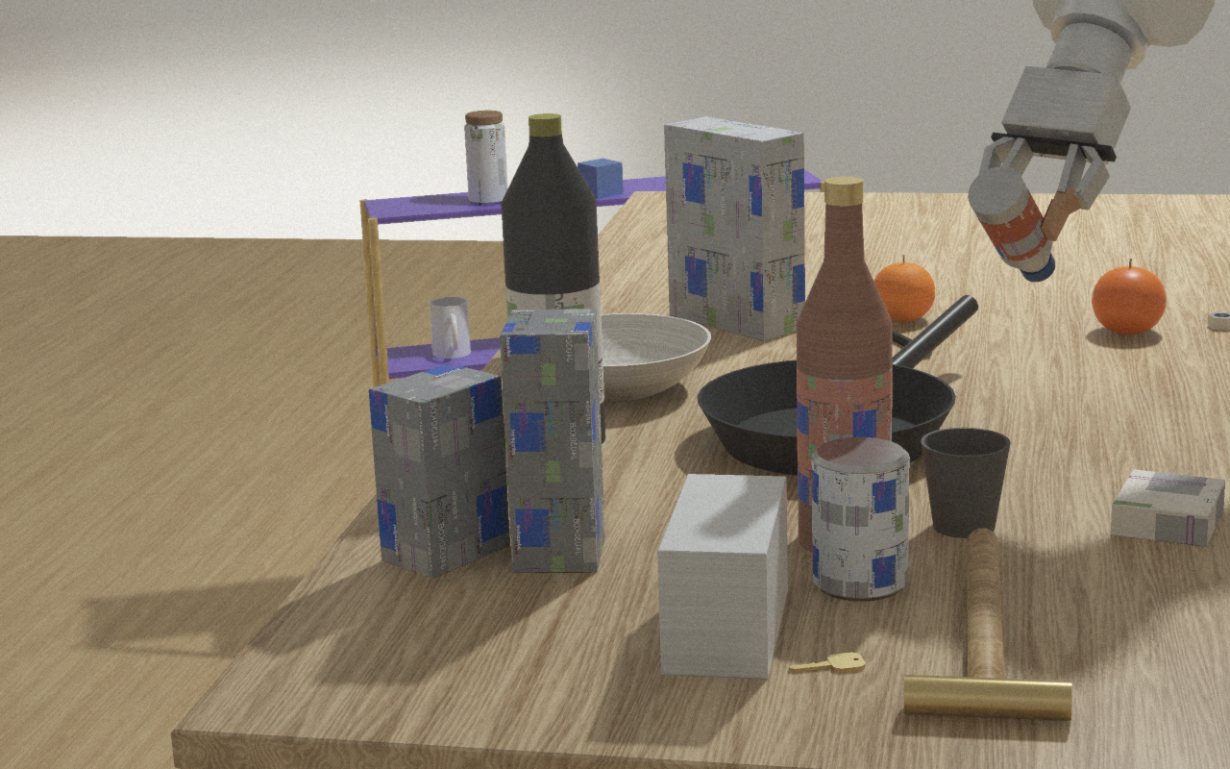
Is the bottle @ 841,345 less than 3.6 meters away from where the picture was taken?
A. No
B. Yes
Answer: B.
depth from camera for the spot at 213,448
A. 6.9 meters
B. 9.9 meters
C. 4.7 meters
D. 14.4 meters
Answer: C.
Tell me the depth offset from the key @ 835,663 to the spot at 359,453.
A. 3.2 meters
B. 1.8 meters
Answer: A.
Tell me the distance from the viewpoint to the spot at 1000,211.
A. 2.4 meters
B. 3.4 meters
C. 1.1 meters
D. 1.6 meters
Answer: D.
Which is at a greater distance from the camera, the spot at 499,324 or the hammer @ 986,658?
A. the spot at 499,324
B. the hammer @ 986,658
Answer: A.
